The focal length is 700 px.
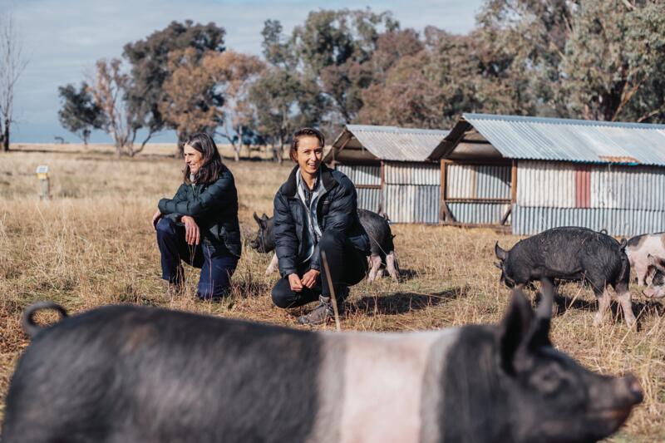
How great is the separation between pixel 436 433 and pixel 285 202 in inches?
158

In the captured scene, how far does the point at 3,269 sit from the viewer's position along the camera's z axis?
24.1ft

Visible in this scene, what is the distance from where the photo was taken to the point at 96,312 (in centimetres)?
220

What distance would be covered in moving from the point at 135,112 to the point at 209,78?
9100mm

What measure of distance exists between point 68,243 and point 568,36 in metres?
28.5

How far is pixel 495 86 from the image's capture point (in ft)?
115

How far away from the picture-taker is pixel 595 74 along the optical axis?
1130 inches

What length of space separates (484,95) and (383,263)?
27.7m

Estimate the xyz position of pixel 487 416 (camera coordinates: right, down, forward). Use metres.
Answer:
(0.43, 0.55, 1.95)

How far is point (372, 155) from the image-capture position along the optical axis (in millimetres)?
22281

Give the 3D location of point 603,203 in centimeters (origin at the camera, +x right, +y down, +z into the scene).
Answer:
(672, -45, 1727)

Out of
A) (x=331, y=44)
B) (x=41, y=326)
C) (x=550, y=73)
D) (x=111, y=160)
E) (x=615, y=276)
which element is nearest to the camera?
(x=41, y=326)

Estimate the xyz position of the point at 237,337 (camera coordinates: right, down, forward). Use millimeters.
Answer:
(-291, 356, 2129)

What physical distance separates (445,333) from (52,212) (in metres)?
11.6

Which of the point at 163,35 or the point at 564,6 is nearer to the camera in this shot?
the point at 564,6

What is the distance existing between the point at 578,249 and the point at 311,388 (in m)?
5.09

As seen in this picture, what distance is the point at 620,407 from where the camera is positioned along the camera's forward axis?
2.01m

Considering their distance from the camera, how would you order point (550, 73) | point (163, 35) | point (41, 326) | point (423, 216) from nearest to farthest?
point (41, 326) < point (423, 216) < point (550, 73) < point (163, 35)

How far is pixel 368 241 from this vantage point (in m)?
5.98

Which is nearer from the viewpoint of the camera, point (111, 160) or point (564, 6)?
point (564, 6)

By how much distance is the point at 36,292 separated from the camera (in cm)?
653

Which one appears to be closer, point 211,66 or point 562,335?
point 562,335

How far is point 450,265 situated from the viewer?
9156 millimetres
